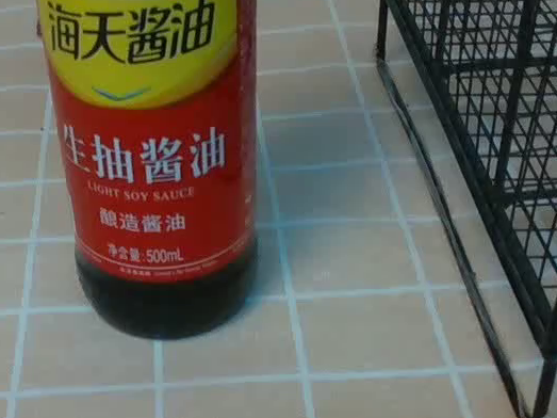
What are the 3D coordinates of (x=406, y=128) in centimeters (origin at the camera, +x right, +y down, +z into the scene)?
(5.5, -3.5, 43.4)

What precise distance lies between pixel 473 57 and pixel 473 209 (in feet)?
0.229

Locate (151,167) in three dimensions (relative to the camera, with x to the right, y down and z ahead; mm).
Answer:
(-36, -12, 274)

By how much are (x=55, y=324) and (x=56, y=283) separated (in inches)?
0.88

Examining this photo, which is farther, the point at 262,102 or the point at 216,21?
the point at 262,102

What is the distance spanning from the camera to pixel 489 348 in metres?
0.328

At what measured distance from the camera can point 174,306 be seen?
312 millimetres

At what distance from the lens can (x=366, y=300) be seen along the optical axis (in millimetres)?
346

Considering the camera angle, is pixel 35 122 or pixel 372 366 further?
pixel 35 122

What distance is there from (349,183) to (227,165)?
0.123 metres

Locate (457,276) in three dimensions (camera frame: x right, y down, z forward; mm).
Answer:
(65, 25, 357)

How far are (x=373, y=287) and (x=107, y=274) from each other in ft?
0.329

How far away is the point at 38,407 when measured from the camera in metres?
0.301

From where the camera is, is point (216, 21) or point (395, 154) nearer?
point (216, 21)

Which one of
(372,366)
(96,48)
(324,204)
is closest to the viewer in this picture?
(96,48)

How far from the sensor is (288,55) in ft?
1.599

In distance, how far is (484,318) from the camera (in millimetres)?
338

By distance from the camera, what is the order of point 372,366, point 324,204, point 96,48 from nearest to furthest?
1. point 96,48
2. point 372,366
3. point 324,204

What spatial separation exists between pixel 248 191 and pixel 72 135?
2.40 inches

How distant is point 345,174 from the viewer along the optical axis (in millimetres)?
407

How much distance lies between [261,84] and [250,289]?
0.150 metres

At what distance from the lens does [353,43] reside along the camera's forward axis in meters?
0.498

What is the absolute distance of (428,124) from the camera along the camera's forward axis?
437 mm
